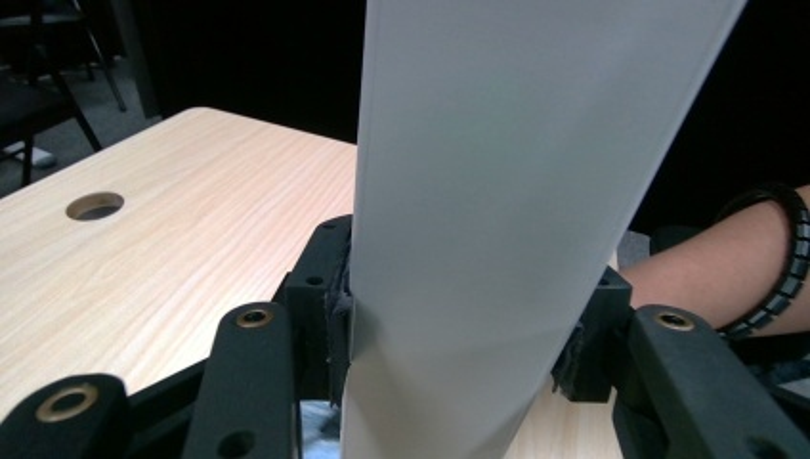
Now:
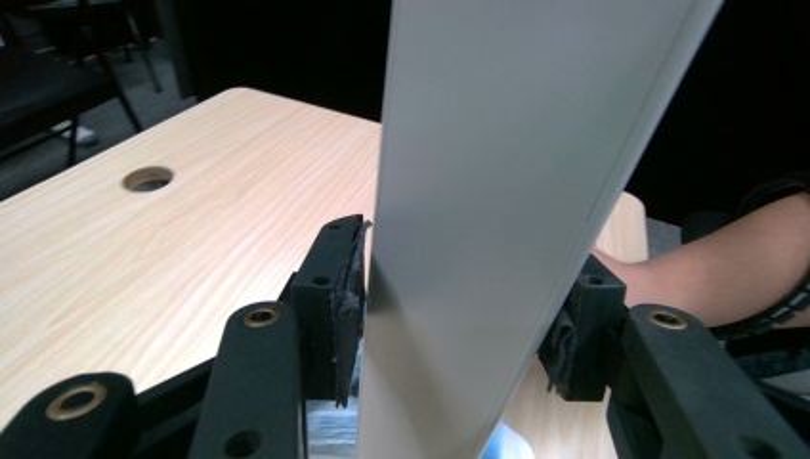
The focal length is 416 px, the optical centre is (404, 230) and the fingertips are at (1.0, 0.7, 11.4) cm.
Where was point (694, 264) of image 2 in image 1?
[670, 271]
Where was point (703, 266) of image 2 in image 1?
[680, 272]
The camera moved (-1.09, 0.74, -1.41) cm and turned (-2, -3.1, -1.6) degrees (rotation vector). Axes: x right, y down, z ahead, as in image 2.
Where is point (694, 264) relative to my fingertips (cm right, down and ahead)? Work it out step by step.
Same point in image 1: (670, 271)
Lens distortion: small
With the camera's turn undone = (670, 271) rotated by (2, 3.1, 1.6) degrees = (701, 266)
Parallax in x = 701 - 694 = 7 px, too small to triangulate
Estimated depth ≈ 28.4 cm
Right of the camera ≈ 20.0 cm
Down from the camera ≈ 2.4 cm
From the fingertips = (right, down, depth) - fingertips = (20.0, 2.4, 28.4) - (1.0, 0.7, 11.4) = (19.0, 1.7, 17.0) cm
Is that point where the fingertips would close? no
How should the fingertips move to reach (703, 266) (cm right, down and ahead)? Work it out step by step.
Same point in image 1: (680, 272)
Lens distortion: small
With the camera's turn undone = (680, 272) rotated by (2, 3.1, 1.6) degrees = (712, 267)
Parallax in x = 712 - 703 = 9 px, too small to triangulate
Estimated depth ≈ 28.2 cm
Right of the camera ≈ 20.5 cm
Down from the camera ≈ 2.5 cm
From the fingertips = (right, down, depth) - fingertips = (20.5, 2.5, 28.2) - (1.0, 0.7, 11.4) = (19.5, 1.8, 16.8) cm
Is that point where the fingertips would close? no
